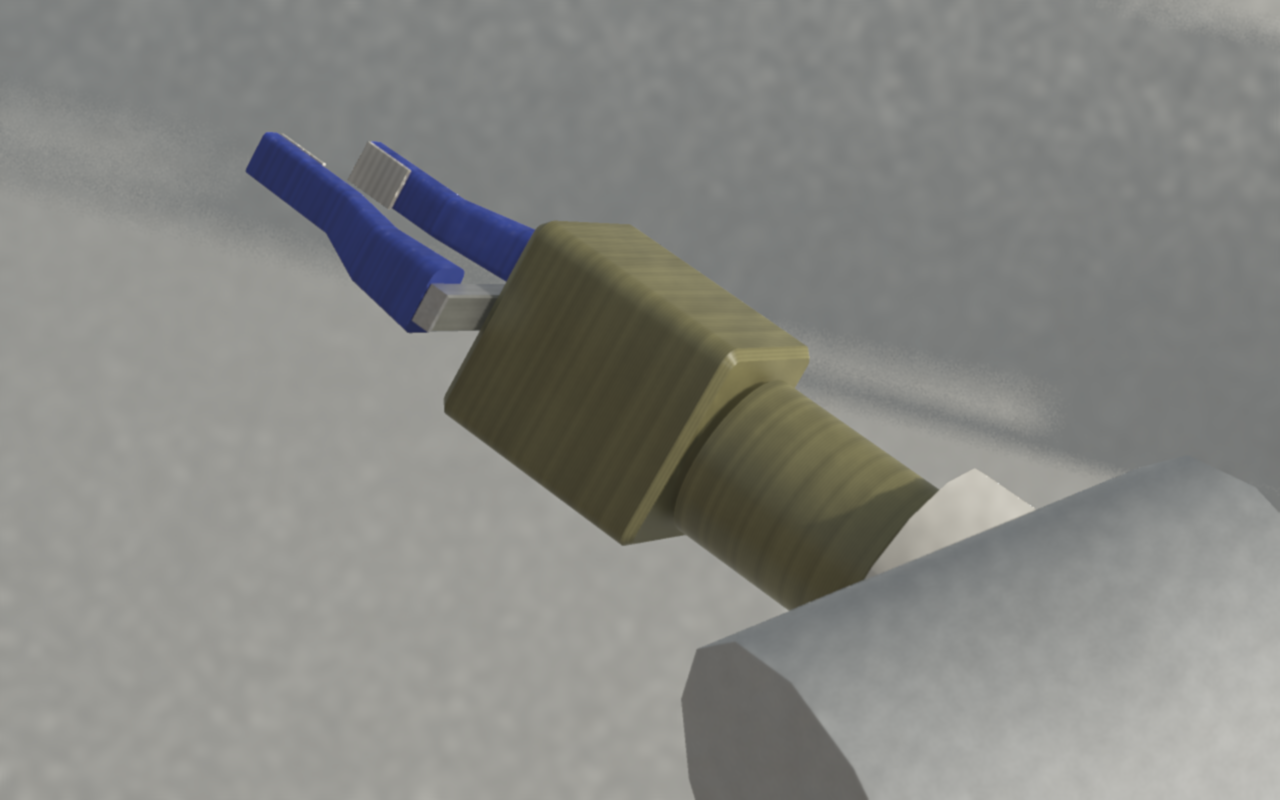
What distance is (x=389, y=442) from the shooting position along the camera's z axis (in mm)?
1093

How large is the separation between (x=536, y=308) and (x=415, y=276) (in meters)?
0.030

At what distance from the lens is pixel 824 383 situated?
1.120 metres

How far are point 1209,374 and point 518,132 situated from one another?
12.39 inches

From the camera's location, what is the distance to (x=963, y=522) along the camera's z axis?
24.66 inches

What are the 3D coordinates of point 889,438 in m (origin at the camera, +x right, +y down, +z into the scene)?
(0.097, 0.015, 1.099)

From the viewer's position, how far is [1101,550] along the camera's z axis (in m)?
0.448

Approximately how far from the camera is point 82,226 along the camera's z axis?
117.7cm

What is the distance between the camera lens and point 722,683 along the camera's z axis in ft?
1.491

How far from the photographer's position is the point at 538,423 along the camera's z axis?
26.25 inches

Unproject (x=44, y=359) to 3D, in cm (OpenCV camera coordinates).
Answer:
(-23.6, -1.6, 112.1)

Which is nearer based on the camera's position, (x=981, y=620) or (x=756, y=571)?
(x=981, y=620)

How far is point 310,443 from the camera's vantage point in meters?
1.092

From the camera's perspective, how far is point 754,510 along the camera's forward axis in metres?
0.646

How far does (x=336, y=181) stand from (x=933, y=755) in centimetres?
31.0

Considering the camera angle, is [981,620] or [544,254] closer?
[981,620]

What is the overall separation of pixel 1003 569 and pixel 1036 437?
2.167ft

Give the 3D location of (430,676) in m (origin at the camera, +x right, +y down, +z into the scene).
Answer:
(-0.075, 0.099, 1.012)

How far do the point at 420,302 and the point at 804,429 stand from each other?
0.308 ft

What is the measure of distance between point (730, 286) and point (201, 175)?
0.763ft

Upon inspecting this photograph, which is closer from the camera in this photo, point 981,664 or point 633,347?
point 981,664
